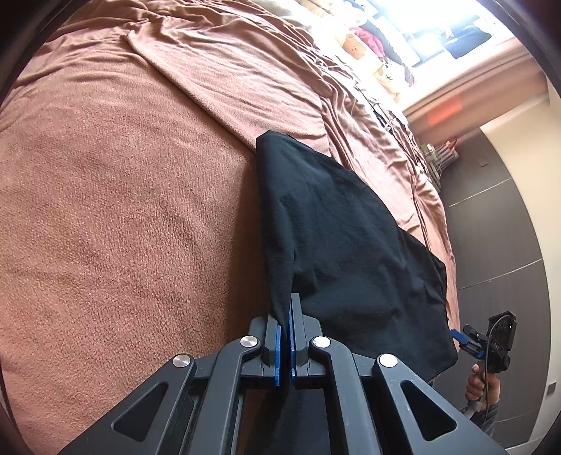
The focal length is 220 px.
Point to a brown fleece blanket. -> column 123, row 210
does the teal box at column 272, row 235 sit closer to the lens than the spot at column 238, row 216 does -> This image doesn't seem to have a teal box in it.
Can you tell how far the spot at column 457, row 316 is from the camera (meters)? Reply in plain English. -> The camera is 0.599 m from the spot at column 457, row 316.
